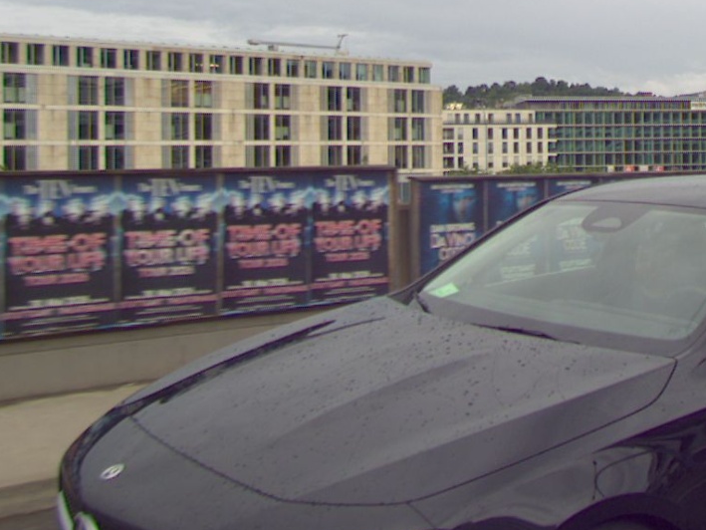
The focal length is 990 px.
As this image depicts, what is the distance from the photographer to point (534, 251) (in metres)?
4.02

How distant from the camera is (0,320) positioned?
228 inches

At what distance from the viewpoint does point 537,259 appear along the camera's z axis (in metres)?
3.99

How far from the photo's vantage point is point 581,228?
4.09m

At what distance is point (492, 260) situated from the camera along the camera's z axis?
3.97 m
